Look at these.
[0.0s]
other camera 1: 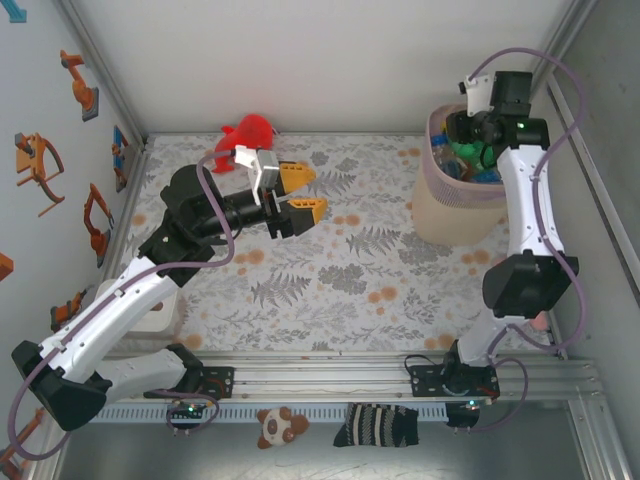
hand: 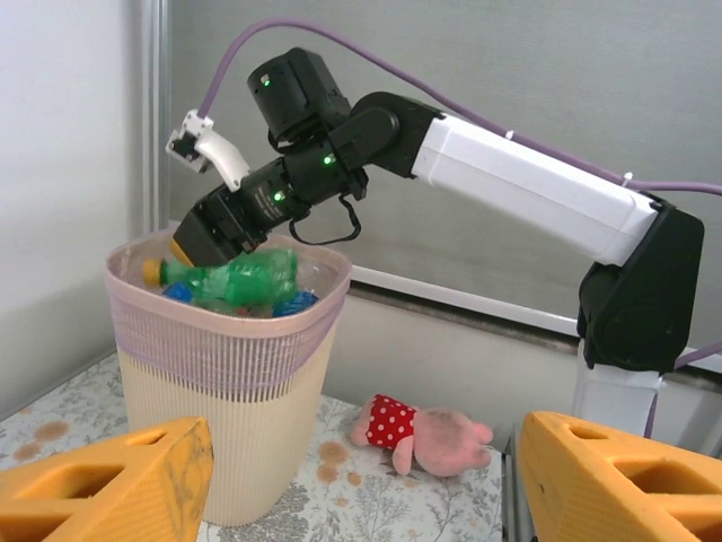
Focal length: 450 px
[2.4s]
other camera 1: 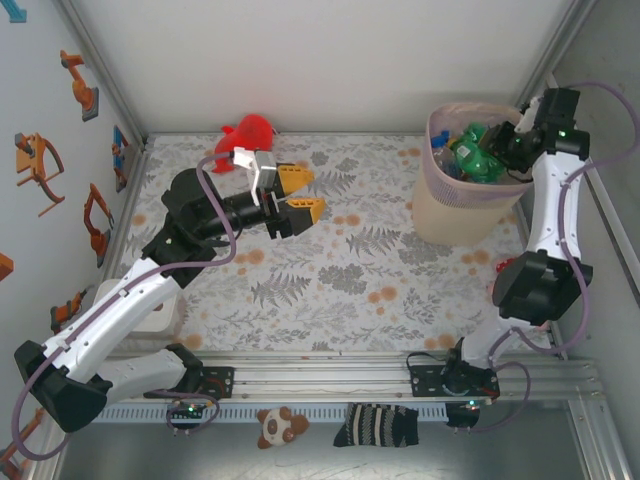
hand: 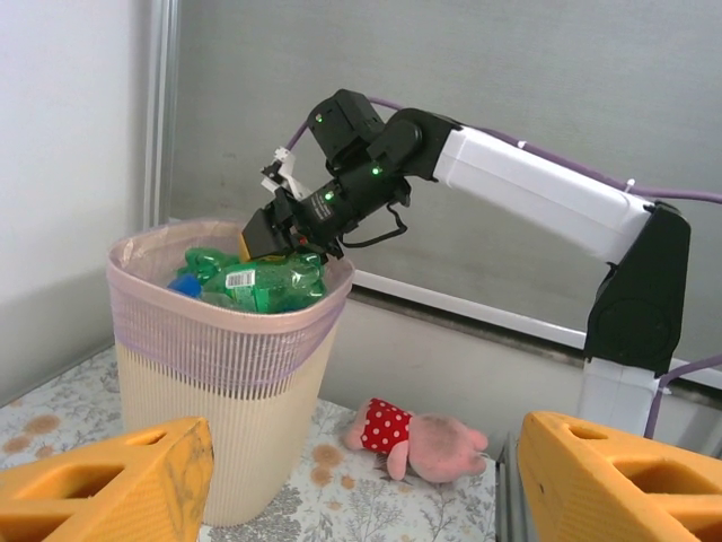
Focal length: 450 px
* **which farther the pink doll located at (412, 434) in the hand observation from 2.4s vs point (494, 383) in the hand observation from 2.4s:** point (494, 383) in the hand observation from 2.4s
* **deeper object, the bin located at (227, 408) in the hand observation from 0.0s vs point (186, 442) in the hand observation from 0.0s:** bin located at (227, 408) in the hand observation from 0.0s
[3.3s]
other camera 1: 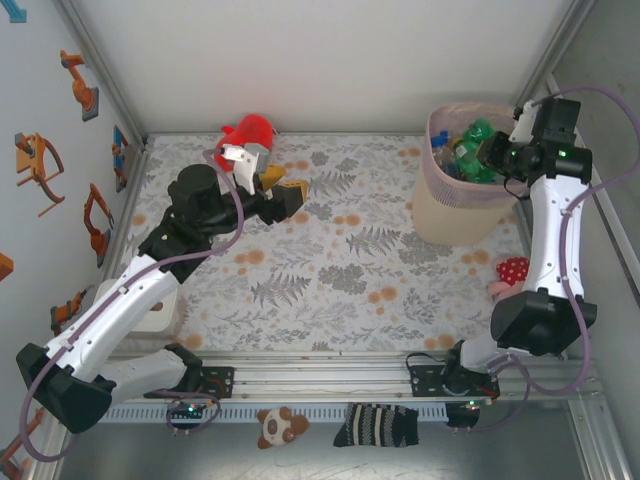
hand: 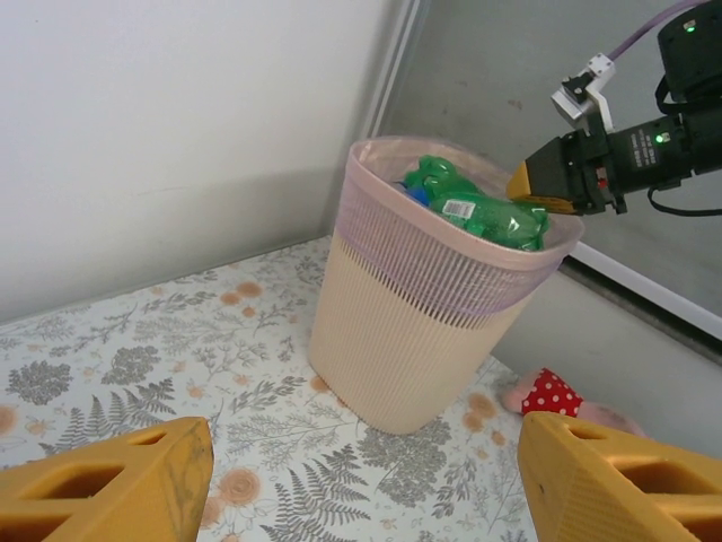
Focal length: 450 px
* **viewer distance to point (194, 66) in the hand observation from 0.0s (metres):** 0.778
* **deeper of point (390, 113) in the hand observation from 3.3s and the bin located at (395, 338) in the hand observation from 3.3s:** point (390, 113) in the hand observation from 3.3s
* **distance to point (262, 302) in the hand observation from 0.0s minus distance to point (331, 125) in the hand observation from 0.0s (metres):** 0.096
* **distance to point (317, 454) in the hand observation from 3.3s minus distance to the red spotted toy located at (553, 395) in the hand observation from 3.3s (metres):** -0.111
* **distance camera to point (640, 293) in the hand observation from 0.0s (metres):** 0.332
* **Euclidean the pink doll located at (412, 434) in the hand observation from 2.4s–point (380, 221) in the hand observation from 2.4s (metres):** 0.352
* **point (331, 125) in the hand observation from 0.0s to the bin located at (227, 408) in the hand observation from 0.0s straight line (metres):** 0.306
